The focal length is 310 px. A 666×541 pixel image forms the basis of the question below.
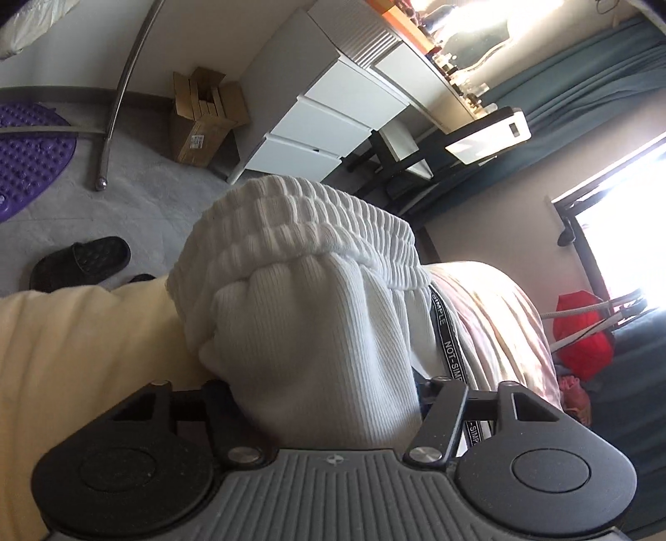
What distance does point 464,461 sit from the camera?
56mm

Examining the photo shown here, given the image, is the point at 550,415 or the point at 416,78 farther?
the point at 416,78

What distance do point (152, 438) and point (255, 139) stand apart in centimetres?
104.2

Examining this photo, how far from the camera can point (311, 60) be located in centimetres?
72.5

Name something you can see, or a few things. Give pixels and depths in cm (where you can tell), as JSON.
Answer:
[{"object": "black slipper", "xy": [83, 261], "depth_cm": 58.0}, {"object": "cardboard box", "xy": [205, 120], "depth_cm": 80.8}, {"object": "elastic waistband", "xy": [307, 220]}, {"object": "black printed tape", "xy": [446, 333]}, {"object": "white ribbed trousers", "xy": [307, 299]}]

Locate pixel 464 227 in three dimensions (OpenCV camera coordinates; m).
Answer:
(0.777, -0.386, 1.752)

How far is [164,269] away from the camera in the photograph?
0.779 meters

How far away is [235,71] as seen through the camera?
0.914 m

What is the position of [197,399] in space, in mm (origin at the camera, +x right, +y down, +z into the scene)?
(-43, 34, 85)

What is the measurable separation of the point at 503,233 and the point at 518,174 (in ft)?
1.222

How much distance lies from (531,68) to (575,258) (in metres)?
1.154

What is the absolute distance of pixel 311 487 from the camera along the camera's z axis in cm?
5.1

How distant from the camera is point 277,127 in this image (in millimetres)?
860

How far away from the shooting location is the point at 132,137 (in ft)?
2.683

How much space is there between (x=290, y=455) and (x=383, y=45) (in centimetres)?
92.0

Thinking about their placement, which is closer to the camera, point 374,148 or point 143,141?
point 143,141

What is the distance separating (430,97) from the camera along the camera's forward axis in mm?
896

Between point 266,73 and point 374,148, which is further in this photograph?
point 374,148
